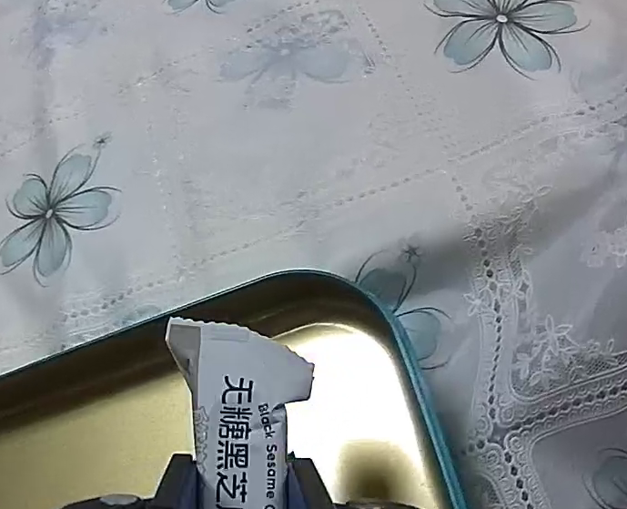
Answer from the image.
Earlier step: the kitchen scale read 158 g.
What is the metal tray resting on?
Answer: A floral tablecloth.
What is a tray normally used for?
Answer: It is used for holding or carrying items.
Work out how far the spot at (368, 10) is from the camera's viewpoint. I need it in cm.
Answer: 34.5 cm
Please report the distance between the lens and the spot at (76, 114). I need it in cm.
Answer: 37.5 cm
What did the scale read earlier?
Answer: 158 g.
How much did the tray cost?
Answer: Can't tell from the photo.
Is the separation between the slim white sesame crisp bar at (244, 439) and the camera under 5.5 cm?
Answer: No
